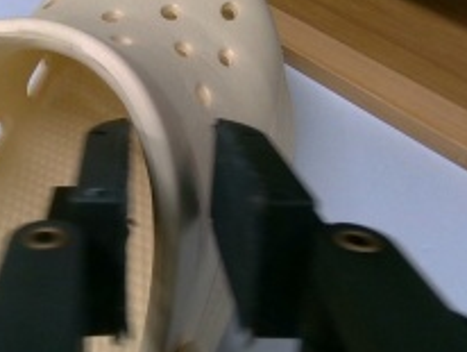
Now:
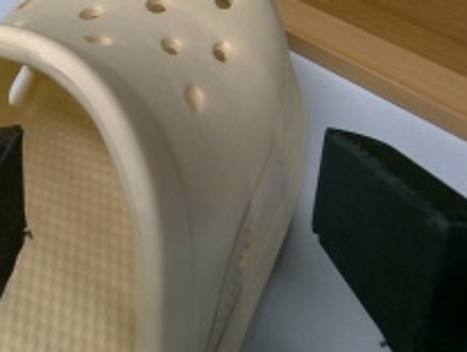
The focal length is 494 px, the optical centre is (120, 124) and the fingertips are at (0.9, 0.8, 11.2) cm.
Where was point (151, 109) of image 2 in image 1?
[170, 101]
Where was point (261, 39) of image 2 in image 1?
[260, 49]
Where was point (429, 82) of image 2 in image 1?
[407, 98]
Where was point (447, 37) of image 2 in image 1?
[425, 58]
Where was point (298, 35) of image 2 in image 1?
[291, 48]
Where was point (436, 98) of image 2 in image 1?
[412, 113]
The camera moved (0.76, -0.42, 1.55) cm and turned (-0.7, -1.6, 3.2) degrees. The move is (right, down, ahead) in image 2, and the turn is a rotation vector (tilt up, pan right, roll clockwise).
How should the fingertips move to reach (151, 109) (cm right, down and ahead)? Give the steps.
Match in image 1: (170, 101)
Lens distortion: small
Corrected for the turn = (170, 101) rotated by (0.7, 1.6, -3.2) degrees = (182, 92)
Shift in x = 182 - 151 = 31 px
Pixels from centre = 182 - 120 = 62 px
Depth = (focal length * move right - pixels from centre * move ahead) / shift = (494 * 0.76 - 62 * 1.55) / 31 = (375.44 - 96.1) / 31 = 279.34 / 31 = 9.0 cm
Right of the camera = (x - centre x) * depth / focal length = (151 - 120) * 9.0 / 494 = 0.6 cm
Down from the camera = (y - centre y) * depth / focal length = (109 - 124) * 9.0 / 494 = -0.3 cm
From the fingertips = (right, down, depth) - fingertips = (0.6, -0.3, 9.0) - (0.9, 0.8, 11.2) = (-0.3, -1.1, -2.2) cm
Would the fingertips close on that exact spot? maybe
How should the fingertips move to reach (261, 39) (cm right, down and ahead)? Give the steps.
Match in image 1: (260, 49)
Lens distortion: small
Corrected for the turn = (260, 49) rotated by (0.7, 1.6, -3.2) degrees = (271, 34)
Shift in x = 271 - 261 = 10 px
Pixels from centre = 271 - 120 = 151 px
Depth = (focal length * move right - pixels from centre * move ahead) / shift = (494 * 0.76 - 151 * 1.55) / 10 = (375.44 - 234.05) / 10 = 141.39 / 10 = 14.1 cm
Right of the camera = (x - centre x) * depth / focal length = (261 - 120) * 14.1 / 494 = 4.0 cm
Down from the camera = (y - centre y) * depth / focal length = (39 - 124) * 14.1 / 494 = -2.4 cm
From the fingertips = (right, down, depth) - fingertips = (4.0, -2.4, 14.1) - (0.9, 0.8, 11.2) = (3.1, -3.2, 2.9) cm
Would the fingertips close on that exact spot? no
